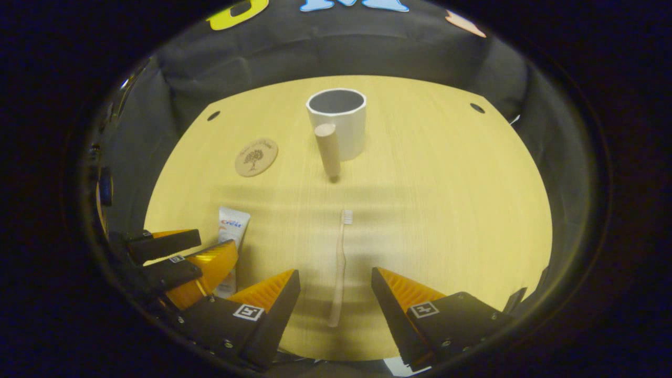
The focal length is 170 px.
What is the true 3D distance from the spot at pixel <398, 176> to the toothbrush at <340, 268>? 6.4 inches.
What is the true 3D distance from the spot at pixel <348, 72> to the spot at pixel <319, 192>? 21.7 inches.
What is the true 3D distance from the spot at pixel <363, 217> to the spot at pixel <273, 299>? 6.1 inches.
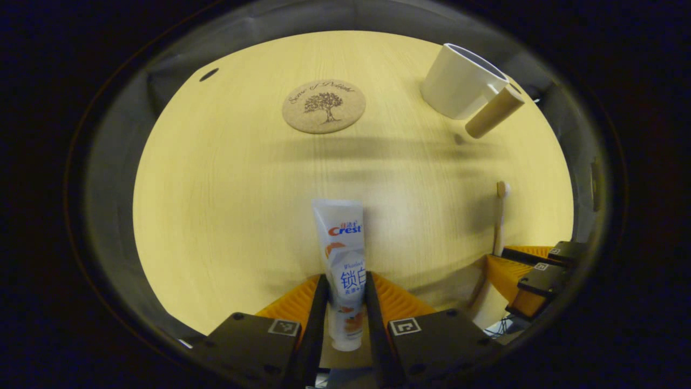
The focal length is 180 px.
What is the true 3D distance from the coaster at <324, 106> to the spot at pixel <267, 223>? 6.5 inches.
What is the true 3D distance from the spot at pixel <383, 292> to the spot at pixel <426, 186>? 4.9 inches.
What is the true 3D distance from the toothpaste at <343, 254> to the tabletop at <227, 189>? 6.2 inches.
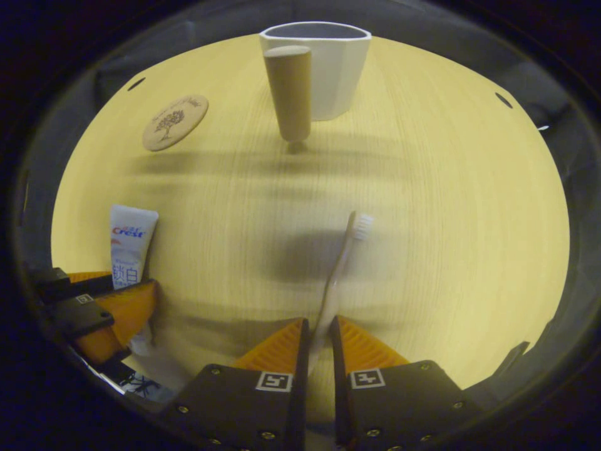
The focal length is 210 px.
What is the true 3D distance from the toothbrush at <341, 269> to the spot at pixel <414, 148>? 5.3 inches.
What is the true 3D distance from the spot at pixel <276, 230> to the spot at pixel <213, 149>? 4.0 inches.
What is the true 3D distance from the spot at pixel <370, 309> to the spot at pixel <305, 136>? 5.9 inches.
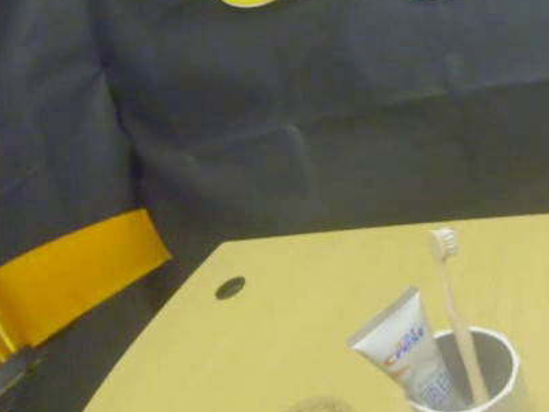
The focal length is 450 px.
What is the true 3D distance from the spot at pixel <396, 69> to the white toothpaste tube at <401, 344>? 21.5 inches.
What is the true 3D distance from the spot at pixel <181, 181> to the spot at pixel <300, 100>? 15.9 inches.
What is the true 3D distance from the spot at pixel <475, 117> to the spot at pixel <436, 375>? 19.5 inches.
